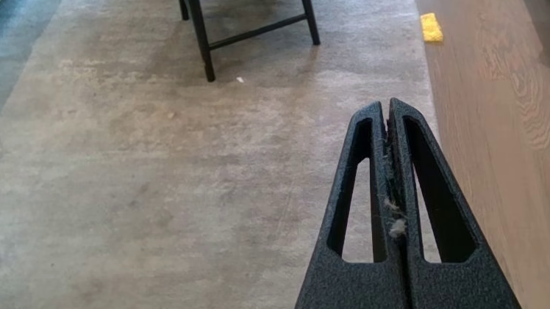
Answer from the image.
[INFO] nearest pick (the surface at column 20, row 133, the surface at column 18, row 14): the surface at column 20, row 133
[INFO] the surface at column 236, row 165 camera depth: 145 cm
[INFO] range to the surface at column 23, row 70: 184 cm
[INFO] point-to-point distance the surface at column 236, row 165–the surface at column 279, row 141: 15 cm
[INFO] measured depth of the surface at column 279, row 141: 148 cm
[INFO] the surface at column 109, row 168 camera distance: 151 cm
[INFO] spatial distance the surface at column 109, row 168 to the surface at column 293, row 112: 57 cm
